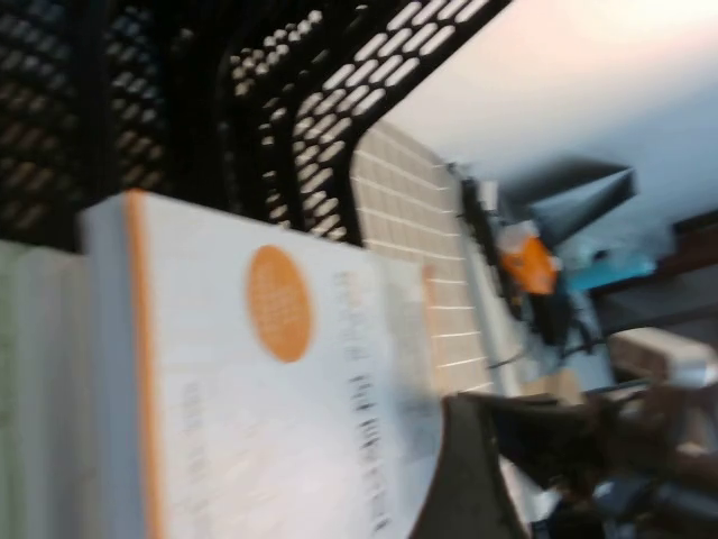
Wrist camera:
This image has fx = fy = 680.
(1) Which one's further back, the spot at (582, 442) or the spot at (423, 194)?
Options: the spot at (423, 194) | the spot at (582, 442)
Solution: the spot at (423, 194)
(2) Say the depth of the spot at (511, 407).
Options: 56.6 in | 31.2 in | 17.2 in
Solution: 17.2 in
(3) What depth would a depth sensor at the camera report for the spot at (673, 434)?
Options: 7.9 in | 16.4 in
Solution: 16.4 in
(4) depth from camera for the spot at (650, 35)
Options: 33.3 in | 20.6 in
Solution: 33.3 in
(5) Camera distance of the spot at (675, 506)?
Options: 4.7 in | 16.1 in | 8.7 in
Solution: 16.1 in
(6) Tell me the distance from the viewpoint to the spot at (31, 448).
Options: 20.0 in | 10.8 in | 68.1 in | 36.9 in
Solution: 10.8 in
